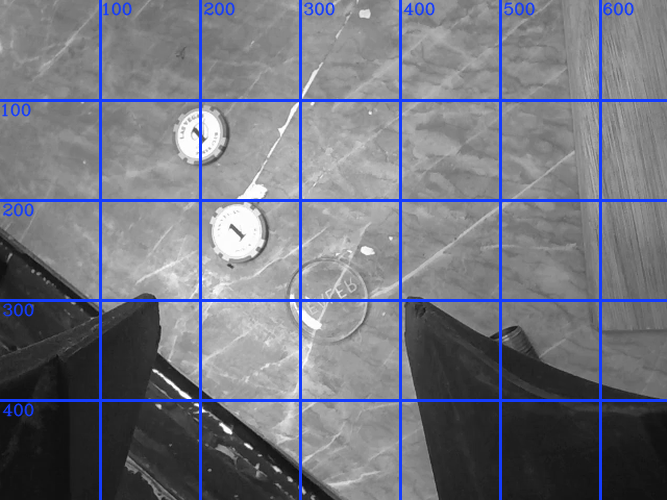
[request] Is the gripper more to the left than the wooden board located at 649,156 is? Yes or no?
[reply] yes
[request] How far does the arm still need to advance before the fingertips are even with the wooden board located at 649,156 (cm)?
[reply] In the gripper's forward direction, the gap from the tips to the wooden board located at 649,156 measures 9.2cm.
